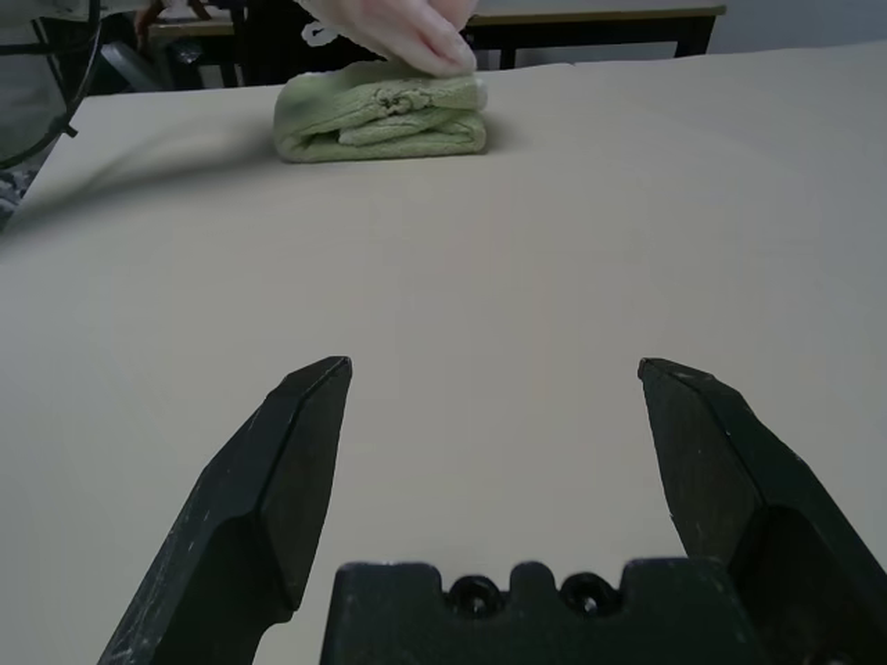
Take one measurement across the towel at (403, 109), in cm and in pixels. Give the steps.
Actual span ≈ 17.7 cm
Opposite edges: (275, 114), (484, 106)
Span in the image = √((484 - 275)² + (114 - 106)²) = 209 px
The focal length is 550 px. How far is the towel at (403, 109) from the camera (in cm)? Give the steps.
Depth = focal length · actual span / span in the image = 550 · 17.7 / 209 = 46.6 cm
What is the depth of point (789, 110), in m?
0.60
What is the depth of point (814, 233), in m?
0.37
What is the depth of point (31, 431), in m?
0.21
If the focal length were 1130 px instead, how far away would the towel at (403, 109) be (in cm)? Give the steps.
Depth = focal length · actual span / span in the image = 1130 · 17.7 / 209 = 95.7 cm
